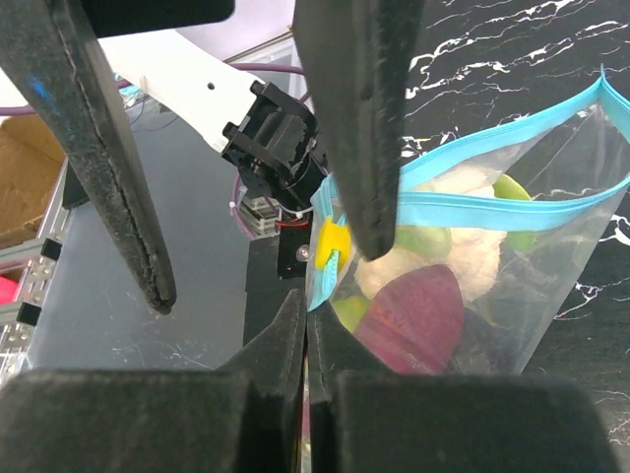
> Report the depth value at the spot at (495, 62).
A: 0.467 m
B: 0.109 m
C: 0.226 m
A
> ok so the spot at (509, 106) and the spot at (91, 354), which one is further away from the camera in this shot
A: the spot at (509, 106)
B: the spot at (91, 354)
B
> Guess how far the spot at (422, 101) is from the lens.
A: 0.489 m
B: 0.725 m
A
> So which is further, the spot at (11, 137) or the spot at (262, 28)?
A: the spot at (262, 28)
B: the spot at (11, 137)
B
> Guess how far the spot at (534, 38) is from the lens.
A: 0.458 m
B: 0.293 m
C: 0.717 m
A
> how far the spot at (534, 38) from the spot at (262, 28)
A: 0.408 m
B: 0.817 m
C: 0.577 m
A
> dist the spot at (91, 354) to the spot at (11, 137)?
A: 1.756 m
B: 0.962 m
C: 0.527 m
D: 0.289 m
B
